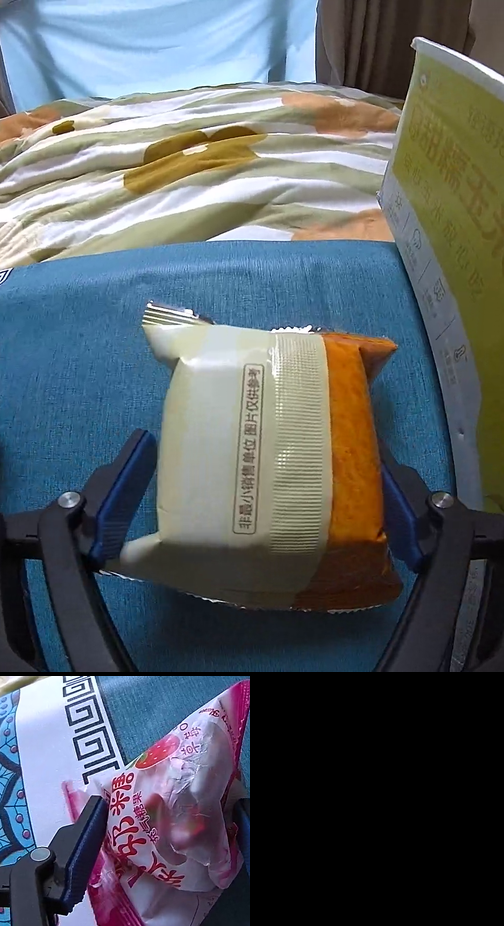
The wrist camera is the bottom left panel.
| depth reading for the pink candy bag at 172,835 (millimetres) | 93 |
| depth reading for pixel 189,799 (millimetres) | 89 |
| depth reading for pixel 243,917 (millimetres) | 113 |
